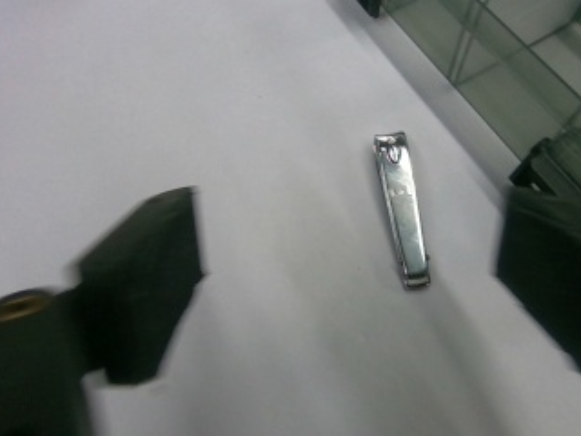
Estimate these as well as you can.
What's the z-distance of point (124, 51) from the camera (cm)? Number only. 18.8
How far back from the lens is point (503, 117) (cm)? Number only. 13.4
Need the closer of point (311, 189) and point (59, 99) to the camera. point (311, 189)
